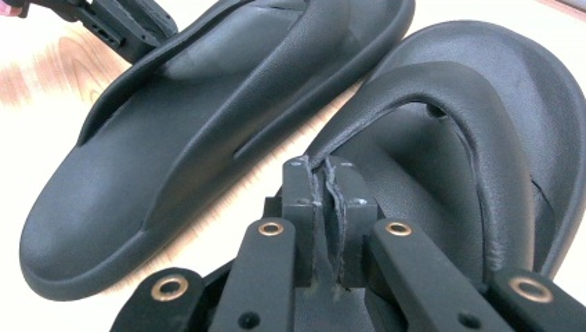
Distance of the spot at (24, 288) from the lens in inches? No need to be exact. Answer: 7in
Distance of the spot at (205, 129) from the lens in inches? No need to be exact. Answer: 5in
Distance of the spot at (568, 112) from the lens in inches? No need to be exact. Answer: 6in
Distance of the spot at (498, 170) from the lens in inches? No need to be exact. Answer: 4in
